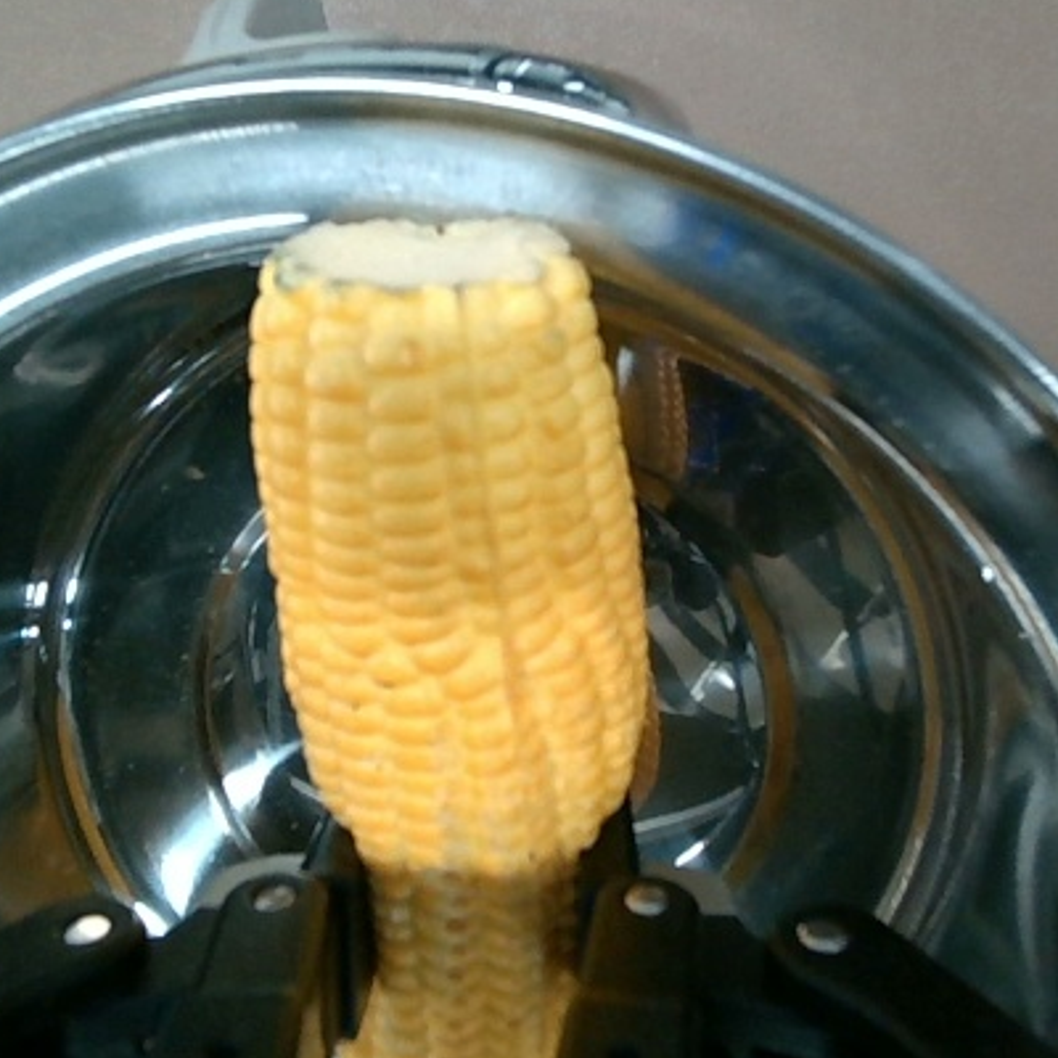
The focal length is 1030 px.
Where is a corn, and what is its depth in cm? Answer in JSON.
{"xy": [437, 445], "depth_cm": 12.1}
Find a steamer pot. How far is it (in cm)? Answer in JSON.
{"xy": [966, 704], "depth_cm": 18.5}
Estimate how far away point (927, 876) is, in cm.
19.1
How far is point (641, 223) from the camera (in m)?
0.13
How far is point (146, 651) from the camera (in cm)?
22.9
